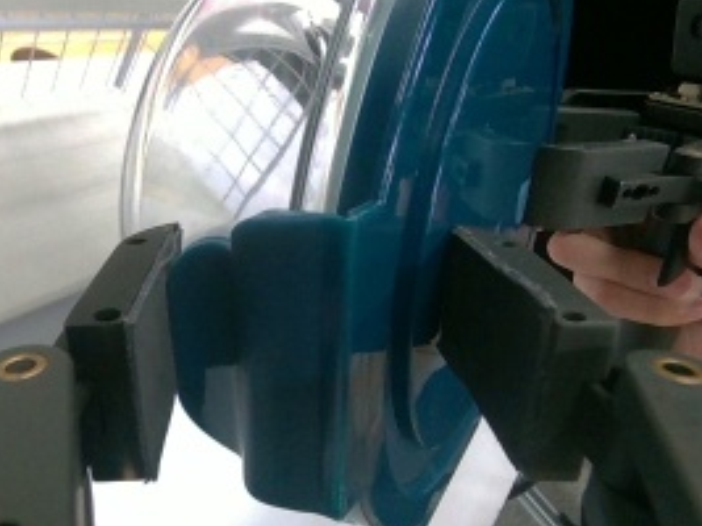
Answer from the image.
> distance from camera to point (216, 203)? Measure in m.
Close to 0.12 m.
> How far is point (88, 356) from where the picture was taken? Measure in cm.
I'd say 8 cm.
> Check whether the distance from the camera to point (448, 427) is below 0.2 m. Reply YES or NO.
YES
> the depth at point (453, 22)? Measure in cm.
Close to 10 cm.
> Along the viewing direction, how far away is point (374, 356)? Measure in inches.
Point (374, 356) sits about 4 in away.
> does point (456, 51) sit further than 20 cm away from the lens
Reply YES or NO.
NO
